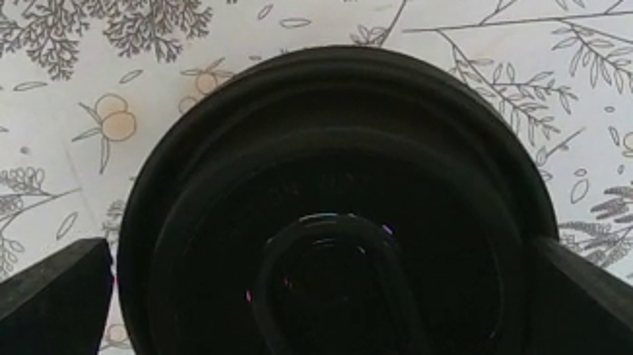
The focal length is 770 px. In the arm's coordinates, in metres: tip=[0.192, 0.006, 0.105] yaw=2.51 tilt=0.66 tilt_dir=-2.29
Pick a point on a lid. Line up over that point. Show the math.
Lid: pixel (327, 274)
Going straight down, the gripper lands at: (314, 259)
Gap right in the image ≈ 0.002 m
Gap up in the image ≈ 0.001 m
Image right, in the arm's axes = (cos(yaw), sin(yaw)) = (cos(2.51), sin(2.51)) = (-0.807, 0.590)
Image up, in the arm's axes = (-sin(yaw), cos(yaw)) = (-0.590, -0.807)
Move = gap right * image right + gap up * image up = 0.002 * (-0.807, 0.590) + 0.001 * (-0.590, -0.807) = (-0.002, 0.000) m
New position = tip + move = (0.192, 0.006) + (-0.002, 0.000) = (0.190, 0.006) m
Distance to move = sqrt((-0.002)^2 + 0.000^2) = 0.002 m
Lined up already (within 0.02 m)? 0.002 < 0.02, so yes
